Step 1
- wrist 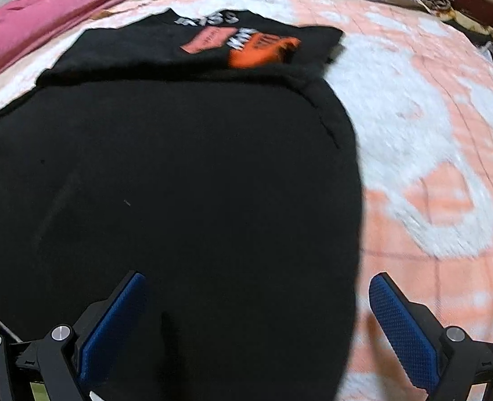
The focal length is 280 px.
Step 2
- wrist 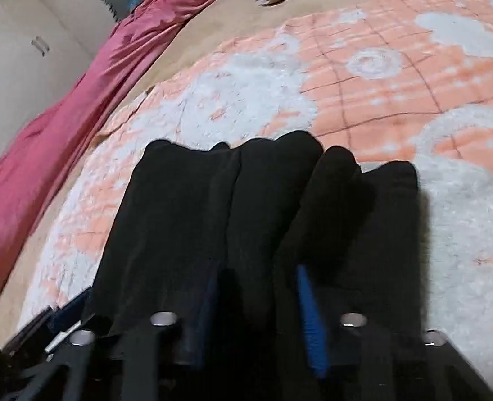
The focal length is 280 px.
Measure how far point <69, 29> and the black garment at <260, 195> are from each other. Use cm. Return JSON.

{"answer_cm": 306.6}

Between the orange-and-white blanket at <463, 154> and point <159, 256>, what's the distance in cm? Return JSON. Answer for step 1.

{"answer_cm": 23.5}

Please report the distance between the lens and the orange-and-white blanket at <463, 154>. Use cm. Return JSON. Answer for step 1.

{"answer_cm": 17.3}

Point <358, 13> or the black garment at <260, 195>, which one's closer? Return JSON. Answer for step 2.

{"answer": "black garment at <260, 195>"}

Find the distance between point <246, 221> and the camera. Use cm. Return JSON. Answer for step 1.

{"answer_cm": 14.1}

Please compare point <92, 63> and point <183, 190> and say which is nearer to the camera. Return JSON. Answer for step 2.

{"answer": "point <183, 190>"}

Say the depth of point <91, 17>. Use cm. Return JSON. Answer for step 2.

{"answer_cm": 184.4}

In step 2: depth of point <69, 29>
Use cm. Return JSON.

{"answer_cm": 194.3}

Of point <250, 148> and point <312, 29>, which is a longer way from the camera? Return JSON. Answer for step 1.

{"answer": "point <312, 29>"}

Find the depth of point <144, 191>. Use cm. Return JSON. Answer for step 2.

{"answer_cm": 20.9}

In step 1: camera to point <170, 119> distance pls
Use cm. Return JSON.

{"answer_cm": 19.5}

